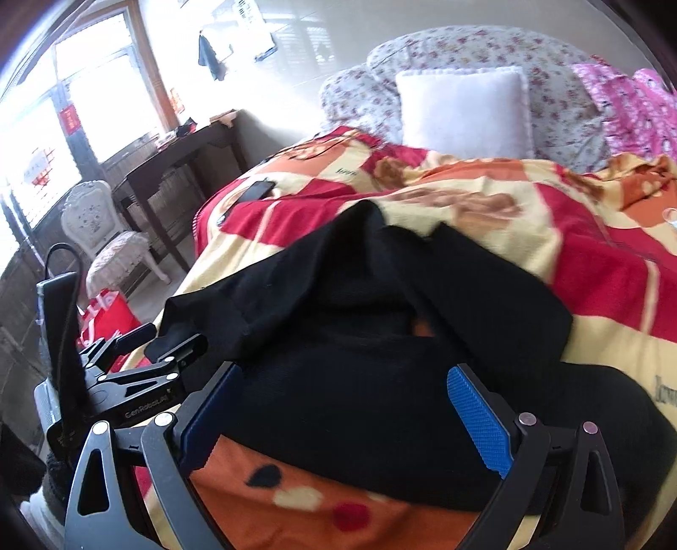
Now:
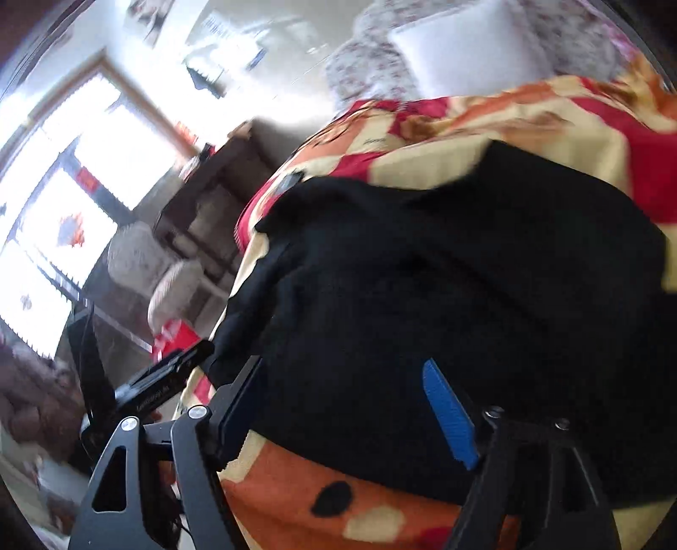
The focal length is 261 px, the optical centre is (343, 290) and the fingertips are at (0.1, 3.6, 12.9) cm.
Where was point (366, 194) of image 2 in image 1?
[328, 230]
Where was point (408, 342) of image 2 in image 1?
[359, 360]
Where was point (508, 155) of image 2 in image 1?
[451, 236]
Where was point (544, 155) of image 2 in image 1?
[481, 242]
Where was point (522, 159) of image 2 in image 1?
[462, 242]
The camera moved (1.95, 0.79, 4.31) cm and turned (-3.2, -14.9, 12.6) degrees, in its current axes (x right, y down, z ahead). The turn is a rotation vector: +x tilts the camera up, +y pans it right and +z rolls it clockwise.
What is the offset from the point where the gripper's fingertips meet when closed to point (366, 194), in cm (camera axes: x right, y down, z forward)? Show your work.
In image 1: (328, 230)
Lens distortion: too large to triangulate
Estimated depth ~ 19.8 cm
Right of the camera ~ 1.8 cm
Down from the camera ~ -7.7 cm
Offset = (right, down, depth) - fingertips = (1.8, -7.7, 19.8) - (0.1, 3.6, 12.9) = (1.7, -11.3, 6.9) cm
Between the fingers? no
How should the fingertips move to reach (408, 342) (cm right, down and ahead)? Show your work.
In image 1: (359, 360)
Lens distortion: too large to triangulate
Estimated depth ~ 15.5 cm
Right of the camera ~ 4.0 cm
Down from the camera ~ 3.2 cm
Offset = (right, down, depth) - fingertips = (4.0, 3.2, 15.5) - (0.1, 3.6, 12.9) = (3.9, -0.4, 2.6) cm
Between the fingers? no
